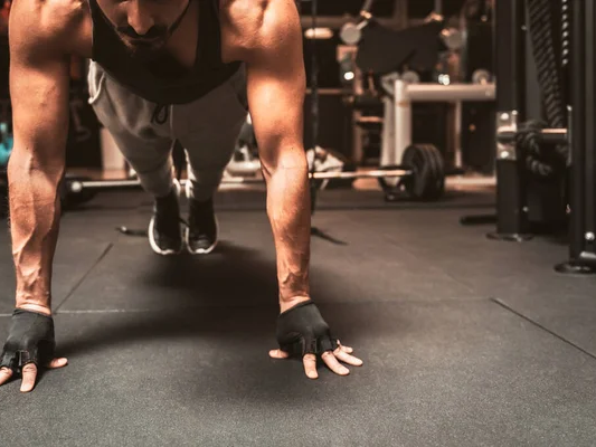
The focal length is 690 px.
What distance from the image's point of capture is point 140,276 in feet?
6.34

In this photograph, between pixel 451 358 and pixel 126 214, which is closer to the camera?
pixel 451 358

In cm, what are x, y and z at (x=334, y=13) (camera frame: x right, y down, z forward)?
(42, -240, 794)

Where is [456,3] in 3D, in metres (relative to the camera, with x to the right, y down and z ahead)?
(1.80, -2.49, 7.91)

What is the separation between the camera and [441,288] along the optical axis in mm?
1788

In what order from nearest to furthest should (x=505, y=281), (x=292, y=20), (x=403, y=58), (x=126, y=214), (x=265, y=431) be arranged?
(x=265, y=431), (x=292, y=20), (x=505, y=281), (x=126, y=214), (x=403, y=58)

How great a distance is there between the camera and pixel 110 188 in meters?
3.29

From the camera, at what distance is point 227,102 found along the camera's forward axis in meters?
1.42

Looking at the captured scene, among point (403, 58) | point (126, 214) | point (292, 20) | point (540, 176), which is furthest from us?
point (403, 58)

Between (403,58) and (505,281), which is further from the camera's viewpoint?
(403,58)

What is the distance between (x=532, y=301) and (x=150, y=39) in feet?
3.58

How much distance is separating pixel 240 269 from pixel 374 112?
14.3 feet

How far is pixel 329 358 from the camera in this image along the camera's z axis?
3.78 ft

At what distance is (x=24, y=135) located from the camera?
3.73ft

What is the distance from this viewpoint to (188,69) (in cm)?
112

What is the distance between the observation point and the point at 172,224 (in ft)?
7.13

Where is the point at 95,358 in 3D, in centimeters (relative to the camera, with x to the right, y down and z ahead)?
(-35, 24, 121)

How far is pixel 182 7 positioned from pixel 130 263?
4.09ft

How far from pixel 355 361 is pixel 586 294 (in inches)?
31.9

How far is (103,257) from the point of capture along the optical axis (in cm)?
225

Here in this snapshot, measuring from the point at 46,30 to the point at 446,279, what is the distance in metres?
1.24

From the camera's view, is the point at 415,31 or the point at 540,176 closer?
the point at 540,176

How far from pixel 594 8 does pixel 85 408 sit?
1.58 m
